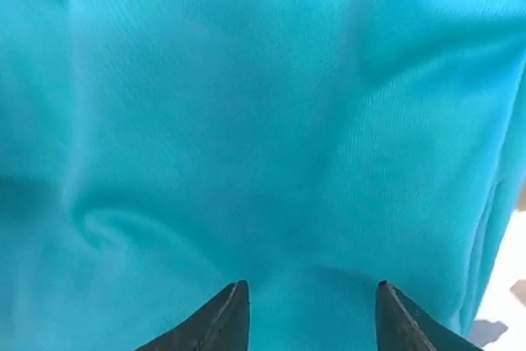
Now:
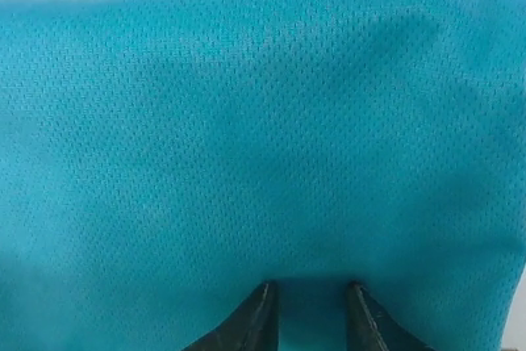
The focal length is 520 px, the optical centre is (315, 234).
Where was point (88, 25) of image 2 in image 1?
out of view
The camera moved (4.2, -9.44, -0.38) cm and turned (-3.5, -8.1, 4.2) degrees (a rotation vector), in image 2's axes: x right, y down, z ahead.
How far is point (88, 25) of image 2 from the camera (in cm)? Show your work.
Same point in image 1: out of view, so can't triangulate
Estimated depth: about 12.4 cm
